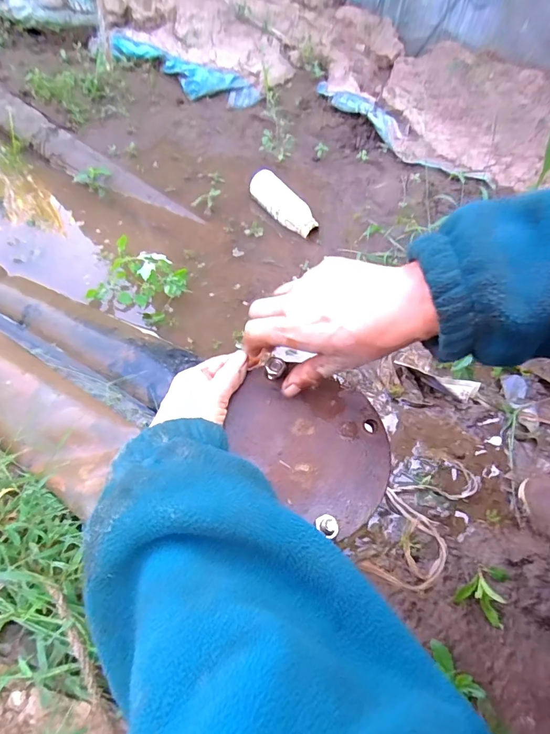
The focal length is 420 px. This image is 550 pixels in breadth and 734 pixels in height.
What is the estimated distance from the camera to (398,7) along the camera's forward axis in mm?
1392

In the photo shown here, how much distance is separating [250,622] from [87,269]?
79.9 cm

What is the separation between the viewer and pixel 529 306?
0.228 metres

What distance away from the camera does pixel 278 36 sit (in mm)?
1334

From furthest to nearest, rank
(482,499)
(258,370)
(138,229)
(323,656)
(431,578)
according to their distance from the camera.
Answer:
(138,229) > (482,499) > (431,578) > (258,370) > (323,656)

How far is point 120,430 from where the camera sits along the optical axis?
60.6cm

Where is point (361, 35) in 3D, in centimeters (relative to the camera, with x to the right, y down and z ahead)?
(28.1, -107.2, 134.9)

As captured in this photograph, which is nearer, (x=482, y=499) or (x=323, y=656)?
(x=323, y=656)

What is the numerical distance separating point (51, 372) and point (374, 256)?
2.196 ft

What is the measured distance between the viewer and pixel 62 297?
76.8cm

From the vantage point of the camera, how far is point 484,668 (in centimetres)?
45.1

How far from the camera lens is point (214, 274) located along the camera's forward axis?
85.1 cm

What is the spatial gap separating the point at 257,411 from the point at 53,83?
4.023ft

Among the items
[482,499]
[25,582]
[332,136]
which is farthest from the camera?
[332,136]

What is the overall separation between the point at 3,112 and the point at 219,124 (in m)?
0.540

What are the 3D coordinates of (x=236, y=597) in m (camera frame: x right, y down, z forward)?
(-0.017, 0.104, 0.189)

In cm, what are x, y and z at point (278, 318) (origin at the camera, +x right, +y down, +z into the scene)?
(0.3, -3.4, 29.6)

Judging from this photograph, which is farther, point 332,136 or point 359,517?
point 332,136

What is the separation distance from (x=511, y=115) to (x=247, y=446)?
1.387m

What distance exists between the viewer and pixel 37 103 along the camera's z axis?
1.082m

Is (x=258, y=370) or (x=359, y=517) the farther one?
(x=258, y=370)

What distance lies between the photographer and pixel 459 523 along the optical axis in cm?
55.4

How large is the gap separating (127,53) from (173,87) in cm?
19.4
